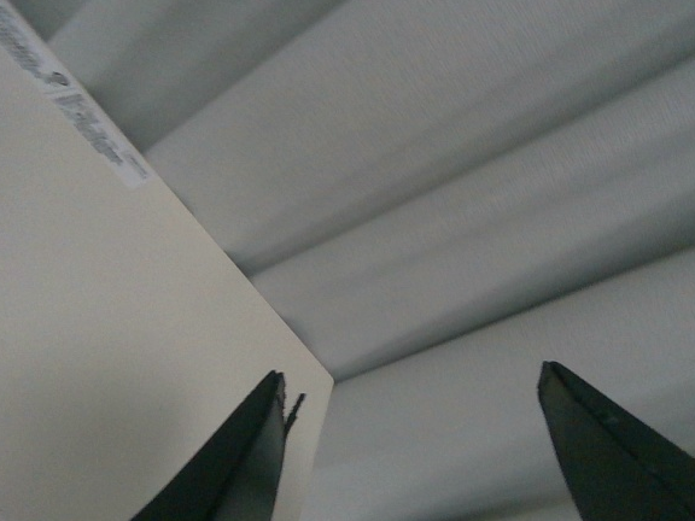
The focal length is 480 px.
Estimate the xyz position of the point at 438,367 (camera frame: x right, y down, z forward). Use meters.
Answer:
(0.059, 0.069, 0.308)

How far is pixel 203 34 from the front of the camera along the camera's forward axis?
0.253 metres

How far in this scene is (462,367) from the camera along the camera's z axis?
303 millimetres

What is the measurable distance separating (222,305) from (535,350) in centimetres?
18.7

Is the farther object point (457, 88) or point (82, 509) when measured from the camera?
point (457, 88)

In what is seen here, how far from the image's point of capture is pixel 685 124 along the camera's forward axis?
0.228 meters

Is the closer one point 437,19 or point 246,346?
point 437,19

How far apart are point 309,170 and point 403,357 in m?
0.147

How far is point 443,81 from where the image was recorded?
229 millimetres

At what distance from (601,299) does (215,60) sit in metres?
0.253

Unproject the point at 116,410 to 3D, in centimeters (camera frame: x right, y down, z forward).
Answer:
(-9.3, 6.1, 19.3)

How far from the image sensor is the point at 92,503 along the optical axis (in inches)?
6.59

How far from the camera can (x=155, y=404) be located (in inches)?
8.28

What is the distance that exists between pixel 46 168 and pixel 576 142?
0.254 meters

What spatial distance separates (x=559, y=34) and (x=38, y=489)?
0.886 ft

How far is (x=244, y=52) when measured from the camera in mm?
257

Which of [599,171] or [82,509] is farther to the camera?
[599,171]

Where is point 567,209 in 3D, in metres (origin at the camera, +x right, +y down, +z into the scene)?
(0.118, -0.028, 0.256)

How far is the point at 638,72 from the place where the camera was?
8.75 inches

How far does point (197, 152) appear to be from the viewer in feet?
0.903

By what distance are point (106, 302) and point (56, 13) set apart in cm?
16.5

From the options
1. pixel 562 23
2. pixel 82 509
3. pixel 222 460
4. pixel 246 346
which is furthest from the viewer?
pixel 246 346

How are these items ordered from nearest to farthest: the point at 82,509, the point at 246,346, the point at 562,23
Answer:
the point at 82,509 → the point at 562,23 → the point at 246,346
